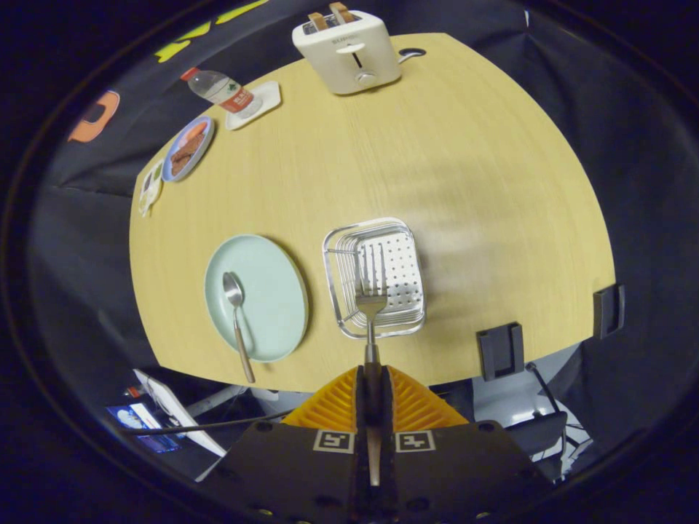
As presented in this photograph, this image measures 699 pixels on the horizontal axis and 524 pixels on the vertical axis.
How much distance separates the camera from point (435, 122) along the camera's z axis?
0.261 metres

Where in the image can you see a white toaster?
(346,51)

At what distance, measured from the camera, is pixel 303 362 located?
0.311 meters

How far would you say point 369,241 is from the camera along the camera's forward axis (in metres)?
0.277

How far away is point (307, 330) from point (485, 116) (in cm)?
44.8

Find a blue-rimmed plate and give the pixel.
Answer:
(188, 148)

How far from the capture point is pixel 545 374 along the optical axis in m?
0.722

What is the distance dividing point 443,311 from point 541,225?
0.182 m

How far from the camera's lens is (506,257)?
0.234 metres

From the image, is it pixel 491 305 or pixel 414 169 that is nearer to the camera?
pixel 491 305

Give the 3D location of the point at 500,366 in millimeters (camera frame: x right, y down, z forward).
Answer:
(178, 146, 212)

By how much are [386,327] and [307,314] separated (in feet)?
0.339

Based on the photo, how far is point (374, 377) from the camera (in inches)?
4.58

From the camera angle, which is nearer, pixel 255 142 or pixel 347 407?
pixel 347 407

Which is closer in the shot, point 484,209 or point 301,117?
point 484,209

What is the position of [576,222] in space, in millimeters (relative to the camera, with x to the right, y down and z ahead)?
(301, -65, 197)

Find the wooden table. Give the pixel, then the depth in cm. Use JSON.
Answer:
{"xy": [473, 189], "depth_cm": 24.8}

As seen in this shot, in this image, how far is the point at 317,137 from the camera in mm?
316

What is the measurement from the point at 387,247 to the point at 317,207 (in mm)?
116

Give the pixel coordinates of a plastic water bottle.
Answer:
(220,91)

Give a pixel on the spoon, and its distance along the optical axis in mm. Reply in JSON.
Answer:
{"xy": [237, 313], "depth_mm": 343}

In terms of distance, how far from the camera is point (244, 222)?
347mm

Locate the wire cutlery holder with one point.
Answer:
[375, 276]
